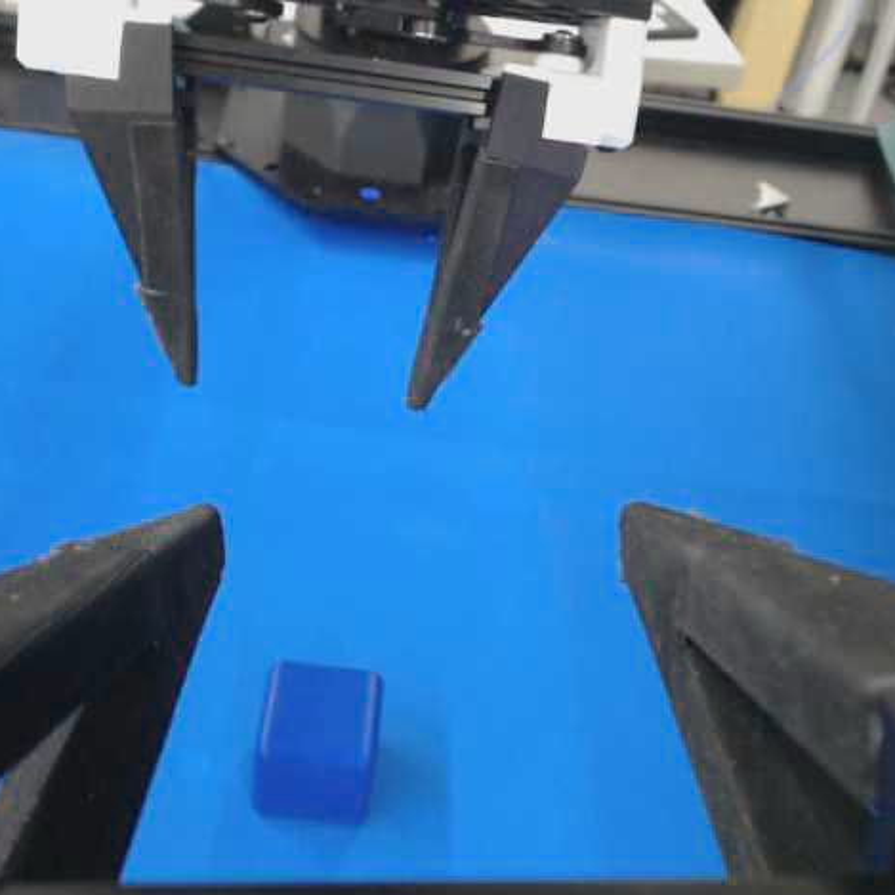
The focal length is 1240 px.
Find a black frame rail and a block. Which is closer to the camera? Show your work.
Black frame rail: pixel (829, 189), depth ≈ 85.9 cm
Block: pixel (317, 739), depth ≈ 40.5 cm
Compare the depths: 40.5 < 85.9
Closer: block
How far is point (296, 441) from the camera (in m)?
0.579
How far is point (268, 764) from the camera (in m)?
0.402
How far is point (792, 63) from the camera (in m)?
2.714
